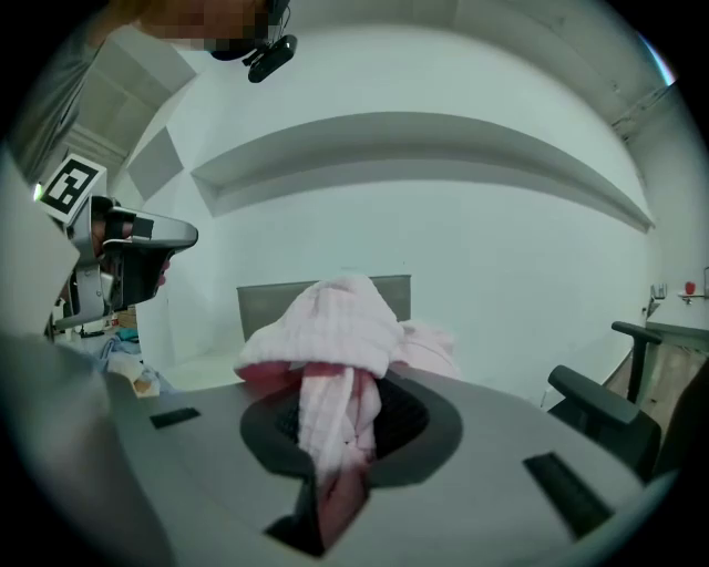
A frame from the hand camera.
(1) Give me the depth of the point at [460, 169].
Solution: 49 centimetres
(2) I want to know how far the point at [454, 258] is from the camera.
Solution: 49 centimetres
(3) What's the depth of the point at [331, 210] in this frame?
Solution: 53 centimetres
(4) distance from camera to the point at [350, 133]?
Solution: 44 centimetres
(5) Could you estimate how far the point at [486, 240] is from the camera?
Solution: 48 centimetres
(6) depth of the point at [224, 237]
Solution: 57 centimetres
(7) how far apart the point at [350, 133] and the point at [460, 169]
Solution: 41 centimetres
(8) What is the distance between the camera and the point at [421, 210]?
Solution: 50 centimetres
